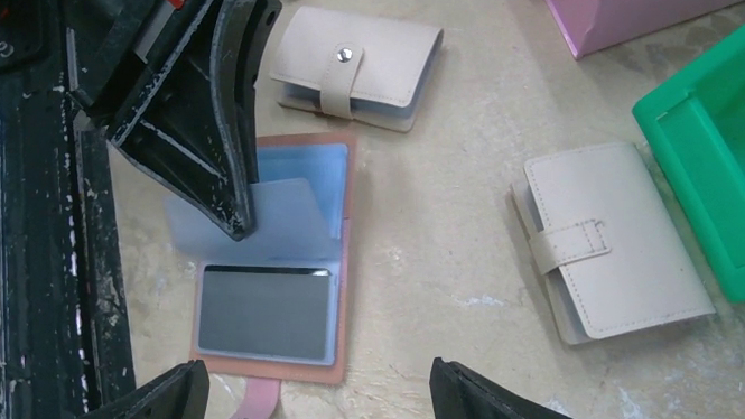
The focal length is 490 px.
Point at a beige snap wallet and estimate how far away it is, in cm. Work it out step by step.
Location: (351, 70)
Endpoints: (278, 48), (425, 80)
Size in pixels = √((425 − 278)² + (80 − 48)²) = 150 px
Actual size ≈ 10.6 cm
Depth = focal length × actual size / size in pixels = 490 × 10.6 / 150 = 34.6 cm
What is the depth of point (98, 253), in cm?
36.7
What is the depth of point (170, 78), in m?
0.226
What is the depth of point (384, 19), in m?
0.335
